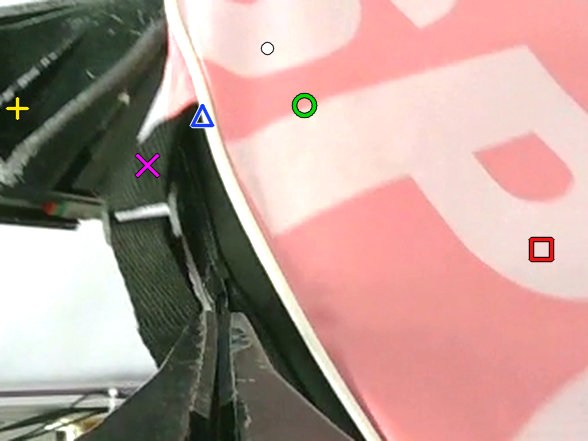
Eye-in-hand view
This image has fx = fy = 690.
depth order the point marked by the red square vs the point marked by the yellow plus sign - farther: point marked by the yellow plus sign
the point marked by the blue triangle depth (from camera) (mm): 172
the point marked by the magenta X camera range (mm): 174
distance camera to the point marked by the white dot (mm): 187
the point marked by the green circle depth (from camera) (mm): 179
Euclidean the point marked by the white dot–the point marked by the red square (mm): 86
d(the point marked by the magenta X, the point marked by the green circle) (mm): 43
